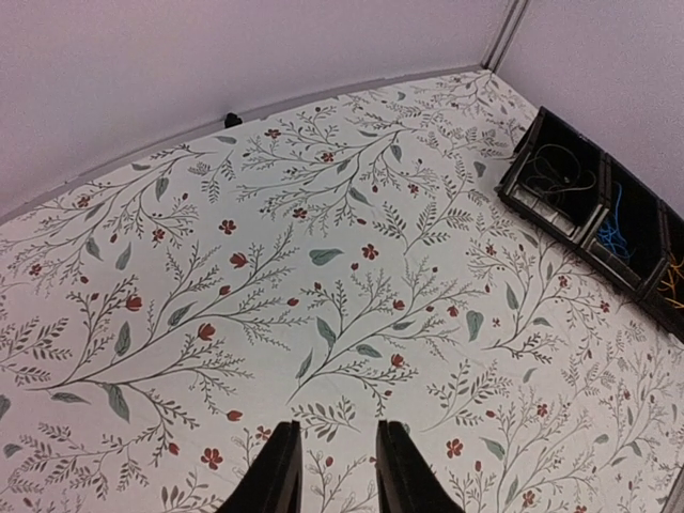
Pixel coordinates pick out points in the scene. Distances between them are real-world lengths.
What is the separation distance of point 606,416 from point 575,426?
0.175 feet

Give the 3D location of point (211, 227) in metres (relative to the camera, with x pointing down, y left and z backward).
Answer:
(-0.024, 0.125, -0.343)

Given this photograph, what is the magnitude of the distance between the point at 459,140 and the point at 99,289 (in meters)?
0.48

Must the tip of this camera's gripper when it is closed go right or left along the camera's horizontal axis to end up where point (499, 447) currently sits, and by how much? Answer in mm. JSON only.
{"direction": "right", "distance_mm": 144}

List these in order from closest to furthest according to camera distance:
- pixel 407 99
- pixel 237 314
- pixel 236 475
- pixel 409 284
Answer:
pixel 236 475
pixel 237 314
pixel 409 284
pixel 407 99

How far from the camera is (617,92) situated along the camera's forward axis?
0.48 m

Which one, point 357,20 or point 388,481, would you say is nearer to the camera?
point 388,481

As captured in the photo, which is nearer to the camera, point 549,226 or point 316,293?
point 316,293

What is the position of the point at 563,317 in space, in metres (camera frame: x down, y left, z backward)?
(0.075, -0.255, -0.355)

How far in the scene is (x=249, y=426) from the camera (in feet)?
0.84

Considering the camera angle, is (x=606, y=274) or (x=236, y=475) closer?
(x=236, y=475)

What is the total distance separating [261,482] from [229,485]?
221 millimetres

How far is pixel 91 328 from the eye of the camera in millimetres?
268

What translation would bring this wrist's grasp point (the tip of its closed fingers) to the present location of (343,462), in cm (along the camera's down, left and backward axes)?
(11.3, -0.4, -15.9)

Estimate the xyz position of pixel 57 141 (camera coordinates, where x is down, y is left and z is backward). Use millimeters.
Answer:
(-123, 316, -313)

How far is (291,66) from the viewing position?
0.44 m

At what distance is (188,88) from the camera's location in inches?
14.88

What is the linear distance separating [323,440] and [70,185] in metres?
0.39

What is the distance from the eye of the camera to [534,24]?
0.55 m

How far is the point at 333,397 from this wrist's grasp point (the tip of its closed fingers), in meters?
0.20

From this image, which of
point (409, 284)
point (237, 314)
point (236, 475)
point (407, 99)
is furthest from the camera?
point (407, 99)

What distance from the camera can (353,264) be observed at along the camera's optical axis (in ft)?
1.14

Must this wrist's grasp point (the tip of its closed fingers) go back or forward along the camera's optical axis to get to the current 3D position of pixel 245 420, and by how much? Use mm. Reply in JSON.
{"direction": "forward", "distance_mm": 164}

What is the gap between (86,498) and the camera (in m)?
0.19

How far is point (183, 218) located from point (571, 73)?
0.71 m

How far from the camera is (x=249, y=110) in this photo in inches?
17.94

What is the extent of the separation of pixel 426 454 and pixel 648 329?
372mm
